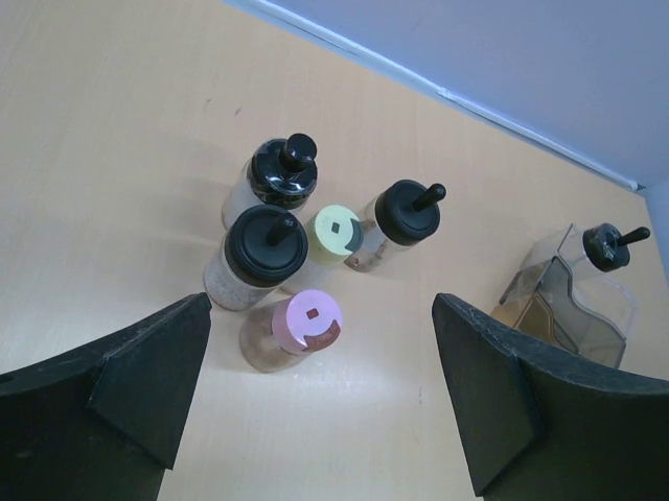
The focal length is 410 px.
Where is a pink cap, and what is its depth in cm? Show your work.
Position in the image: (307, 318)
Edges: (276, 338), (338, 307)
Apparent size = √((338 - 276)² + (338 - 307)²) = 69 px
Physical size ≈ 5.3 cm
Distance from the camera = focal length · physical size / apparent size = 410 · 5.3 / 69 = 31.5 cm
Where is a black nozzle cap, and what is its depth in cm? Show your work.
Position in the image: (604, 245)
Edges: (611, 224), (626, 265)
Apparent size = √((626 - 611)² + (265 - 224)²) = 44 px
Physical size ≈ 5.7 cm
Distance from the camera = focal length · physical size / apparent size = 410 · 5.7 / 44 = 53.1 cm
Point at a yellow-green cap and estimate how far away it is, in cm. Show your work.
Position in the image: (332, 230)
Edges: (331, 206), (337, 263)
Apparent size = √((337 - 331)² + (263 - 206)²) = 57 px
Physical size ≈ 4.9 cm
Distance from the camera = focal length · physical size / apparent size = 410 · 4.9 / 57 = 35.2 cm
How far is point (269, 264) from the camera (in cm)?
30.3
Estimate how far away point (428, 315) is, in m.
0.494
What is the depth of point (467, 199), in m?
0.594
